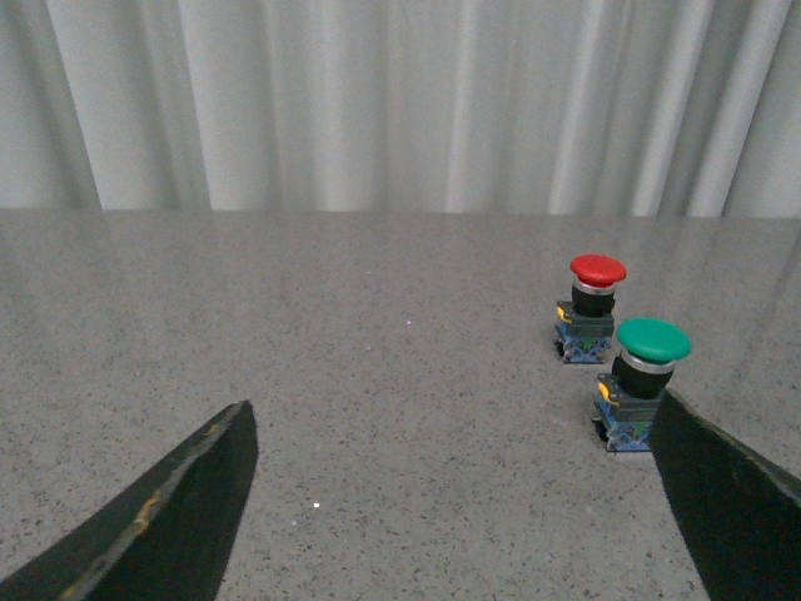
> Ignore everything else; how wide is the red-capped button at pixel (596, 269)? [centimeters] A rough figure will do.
4cm
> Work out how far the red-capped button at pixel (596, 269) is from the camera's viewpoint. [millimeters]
346mm
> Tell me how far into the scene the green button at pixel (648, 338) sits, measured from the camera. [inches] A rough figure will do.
11in
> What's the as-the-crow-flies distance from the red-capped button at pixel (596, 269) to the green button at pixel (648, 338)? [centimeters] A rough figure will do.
9cm
